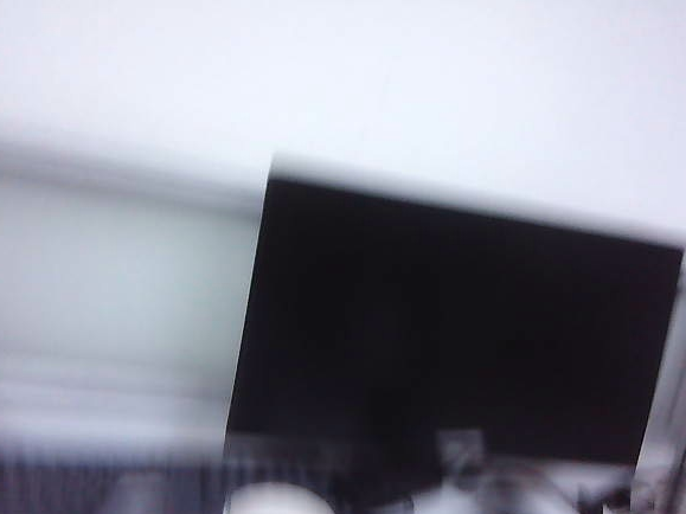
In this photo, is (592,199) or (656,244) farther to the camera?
(592,199)

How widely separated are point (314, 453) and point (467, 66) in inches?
21.12

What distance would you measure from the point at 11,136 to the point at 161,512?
42.1 cm

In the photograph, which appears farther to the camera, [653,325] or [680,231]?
[680,231]

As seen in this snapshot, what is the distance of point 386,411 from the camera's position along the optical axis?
2.040 feet

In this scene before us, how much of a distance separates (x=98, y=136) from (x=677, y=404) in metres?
0.941

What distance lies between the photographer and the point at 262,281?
1.855 ft

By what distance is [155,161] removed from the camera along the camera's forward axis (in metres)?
0.624

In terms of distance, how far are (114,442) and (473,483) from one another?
0.470 m

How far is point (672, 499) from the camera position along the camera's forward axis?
81.6cm

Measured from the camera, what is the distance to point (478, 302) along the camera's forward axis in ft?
2.027

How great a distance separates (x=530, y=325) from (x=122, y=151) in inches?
20.15

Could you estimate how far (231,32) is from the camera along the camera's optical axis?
622mm

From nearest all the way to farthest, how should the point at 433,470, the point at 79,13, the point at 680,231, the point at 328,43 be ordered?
1. the point at 79,13
2. the point at 328,43
3. the point at 433,470
4. the point at 680,231

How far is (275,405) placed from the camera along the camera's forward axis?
593 mm

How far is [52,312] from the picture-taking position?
622 millimetres

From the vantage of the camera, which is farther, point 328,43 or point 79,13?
point 328,43

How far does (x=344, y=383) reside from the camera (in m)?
0.604

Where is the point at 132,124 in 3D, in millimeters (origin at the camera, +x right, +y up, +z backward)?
(-236, 148, -612)

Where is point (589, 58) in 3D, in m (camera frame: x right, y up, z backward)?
(0.335, 0.270, -0.733)

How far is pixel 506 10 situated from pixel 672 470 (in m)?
0.764

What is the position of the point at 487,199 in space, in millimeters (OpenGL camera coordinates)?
(197, 78, -730)

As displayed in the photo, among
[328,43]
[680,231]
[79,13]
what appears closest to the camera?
[79,13]
